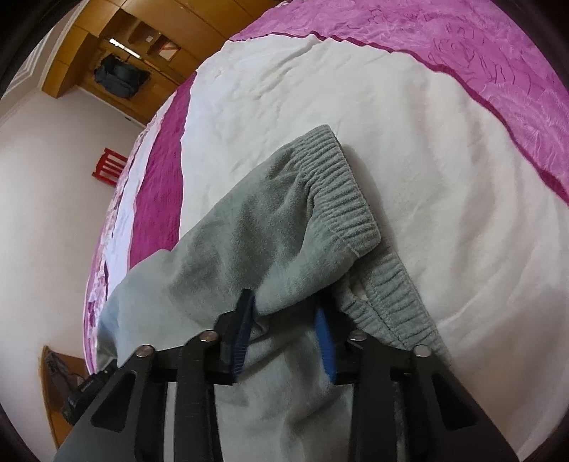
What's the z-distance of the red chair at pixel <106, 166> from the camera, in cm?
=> 173.0 centimeters
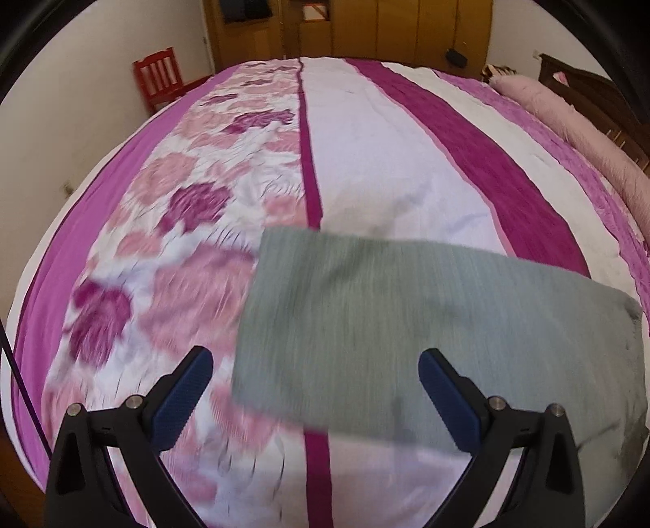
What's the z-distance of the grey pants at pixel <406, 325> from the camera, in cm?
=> 16.7 centimeters
